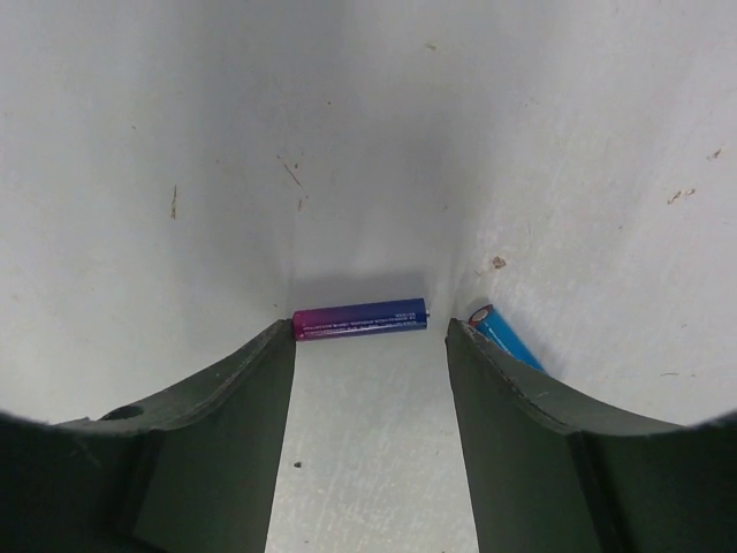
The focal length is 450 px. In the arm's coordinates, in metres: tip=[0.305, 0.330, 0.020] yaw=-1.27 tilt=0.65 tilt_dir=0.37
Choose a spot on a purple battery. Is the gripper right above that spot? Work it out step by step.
Purple battery: at (400, 316)
Where the gripper would land: (370, 330)
Gap right in the picture ≈ 0.010 m
Gap up in the picture ≈ 0.006 m
Picture right, in the arm's axes = (cos(yaw), sin(yaw)) = (cos(-1.27), sin(-1.27)) = (0.296, -0.955)
Picture up, in the arm's axes = (-sin(yaw), cos(yaw)) = (0.955, 0.296)
Move = gap right * picture right + gap up * picture up = 0.010 * (0.296, -0.955) + 0.006 * (0.955, 0.296) = (0.009, -0.008) m
Goal = tip + move = (0.305, 0.330) + (0.009, -0.008) = (0.314, 0.322) m
Length of the move = sqrt(0.009^2 + (-0.008)^2) = 0.012 m
Lined up (within 0.02 m)? 0.012 < 0.02, so yes
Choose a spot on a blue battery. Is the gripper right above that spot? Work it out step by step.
Blue battery: at (487, 322)
Where the gripper would land: (370, 330)
Gap right in the picture ≈ 0.038 m
Gap up in the picture ≈ 0.005 m
Picture right, in the arm's axes = (cos(yaw), sin(yaw)) = (cos(-1.27), sin(-1.27)) = (0.296, -0.955)
Picture up, in the arm's axes = (-sin(yaw), cos(yaw)) = (0.955, 0.296)
Move = gap right * picture right + gap up * picture up = 0.038 * (0.296, -0.955) + 0.005 * (0.955, 0.296) = (0.016, -0.035) m
Goal = tip + move = (0.305, 0.330) + (0.016, -0.035) = (0.321, 0.295) m
Length of the move = sqrt(0.016^2 + (-0.035)^2) = 0.038 m
Lined up (within 0.02 m)? 0.038 >= 0.02, so no
